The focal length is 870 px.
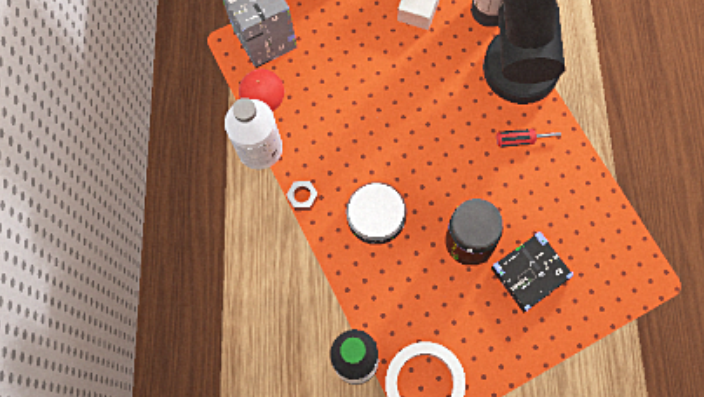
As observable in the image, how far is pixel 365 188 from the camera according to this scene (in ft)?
4.07

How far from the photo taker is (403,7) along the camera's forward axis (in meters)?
1.31

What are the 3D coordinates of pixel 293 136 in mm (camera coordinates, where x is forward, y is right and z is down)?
(1304, -86, -92)

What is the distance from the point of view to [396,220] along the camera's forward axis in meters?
1.23

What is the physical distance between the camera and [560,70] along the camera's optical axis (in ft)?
3.96

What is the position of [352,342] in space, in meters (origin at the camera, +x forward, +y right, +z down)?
(1.084, 0.002, 0.173)

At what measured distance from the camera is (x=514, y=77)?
123.0 cm

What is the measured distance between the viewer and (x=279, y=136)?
49.82 inches

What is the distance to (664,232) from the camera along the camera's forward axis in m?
1.88

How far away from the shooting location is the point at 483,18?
52.03 inches

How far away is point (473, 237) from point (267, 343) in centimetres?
31.8

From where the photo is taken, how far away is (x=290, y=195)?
1.26 metres

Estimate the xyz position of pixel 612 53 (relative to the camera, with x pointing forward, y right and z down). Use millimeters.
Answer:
(2007, 616, -342)
